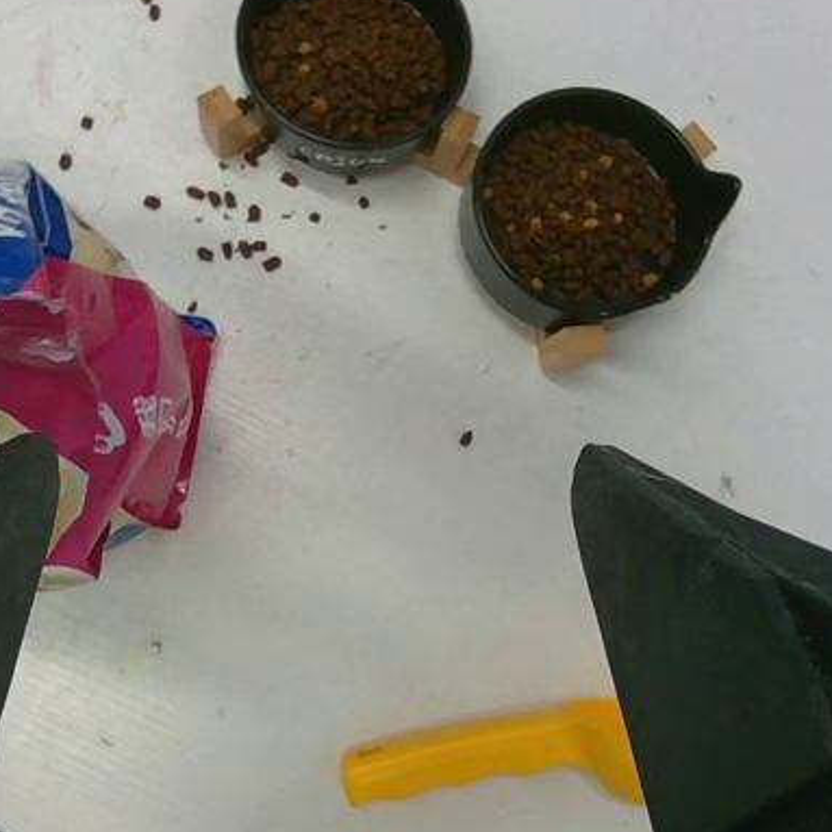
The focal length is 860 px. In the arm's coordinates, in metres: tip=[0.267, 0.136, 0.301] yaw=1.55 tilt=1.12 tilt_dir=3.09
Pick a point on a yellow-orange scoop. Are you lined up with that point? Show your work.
Yellow-orange scoop: at (581, 730)
Spot straight below the gripper: (288, 527)
Offset right in the image ≈ 0.136 m
Offset up in the image ≈ -0.093 m
Image right, in the arm's axes = (cos(yaw), sin(yaw)) = (cos(1.55), sin(1.55)) = (0.021, 1.000)
Image up, in the arm's axes = (-sin(yaw), cos(yaw)) = (-1.000, 0.021)
Move = offset right · image right + offset up · image up = 0.136 · (0.021, 1.000) + (-0.093) · (-1.000, 0.021) = (0.096, 0.134) m
New position = tip + move = (0.267, 0.136) + (0.096, 0.134) = (0.363, 0.270) m
Length of the move = √(0.096² + 0.134²) = 0.165 m
Lined up (within 0.02 m)? 0.165 ≥ 0.02, so no
